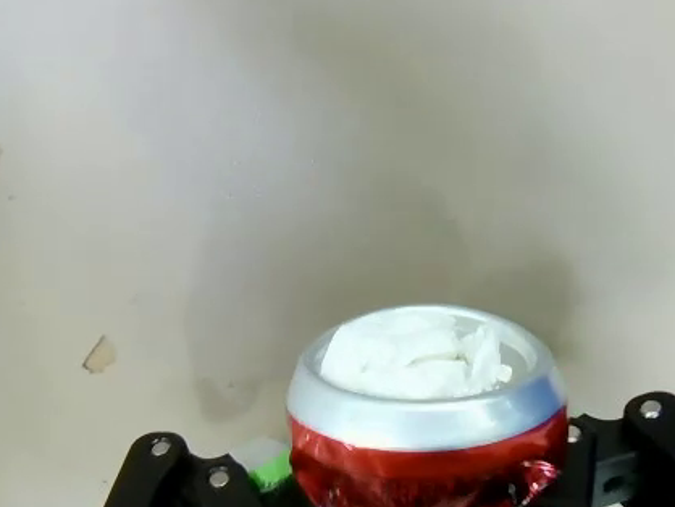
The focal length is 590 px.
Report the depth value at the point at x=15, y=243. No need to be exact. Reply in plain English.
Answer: Depth: 5 inches.
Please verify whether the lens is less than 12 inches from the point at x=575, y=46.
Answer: Yes
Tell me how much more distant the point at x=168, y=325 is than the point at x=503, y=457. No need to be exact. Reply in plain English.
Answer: Roughly 2 inches farther from the camera.
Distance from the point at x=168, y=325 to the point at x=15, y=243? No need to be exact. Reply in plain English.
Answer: Roughly 2 inches in a straight line.
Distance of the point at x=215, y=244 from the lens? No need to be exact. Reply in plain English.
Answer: Approximately 5 inches.
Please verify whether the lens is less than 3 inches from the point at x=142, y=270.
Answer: No
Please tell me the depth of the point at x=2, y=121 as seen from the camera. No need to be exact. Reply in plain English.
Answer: That's 5 inches.
